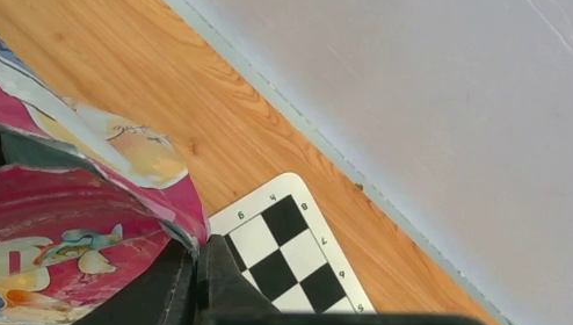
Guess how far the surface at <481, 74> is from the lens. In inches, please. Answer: about 14.6in
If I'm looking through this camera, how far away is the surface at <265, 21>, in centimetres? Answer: about 44.8cm
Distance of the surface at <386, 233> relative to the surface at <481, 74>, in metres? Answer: about 0.207m
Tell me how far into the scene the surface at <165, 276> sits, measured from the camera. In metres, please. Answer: about 0.099m
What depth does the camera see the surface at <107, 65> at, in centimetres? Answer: about 42.3cm
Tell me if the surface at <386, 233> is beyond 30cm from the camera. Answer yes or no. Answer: yes
